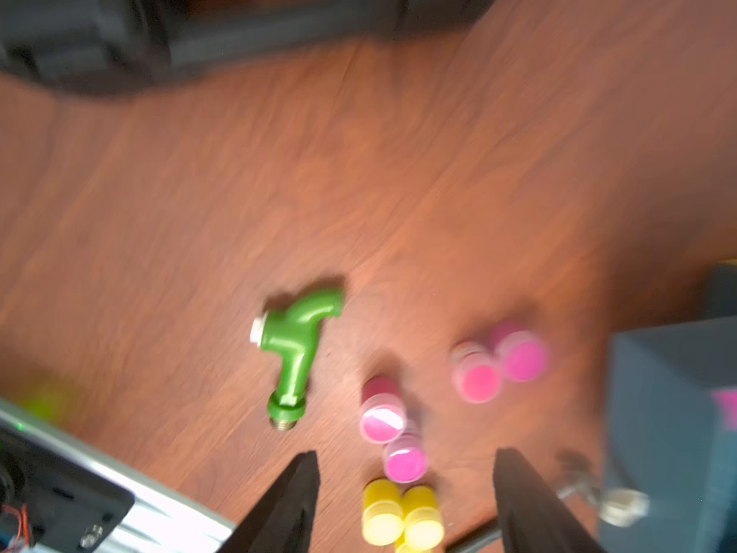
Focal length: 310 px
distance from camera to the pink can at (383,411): 22.3 centimeters
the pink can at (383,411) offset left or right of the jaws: 1.8 centimeters left
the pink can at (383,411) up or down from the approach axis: down
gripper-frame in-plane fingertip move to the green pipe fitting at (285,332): 8.4 centimeters left; 3.4 centimeters down
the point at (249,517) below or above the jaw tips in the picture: below
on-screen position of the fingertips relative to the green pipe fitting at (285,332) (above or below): below
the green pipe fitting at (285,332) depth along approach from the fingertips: 11.0 centimeters
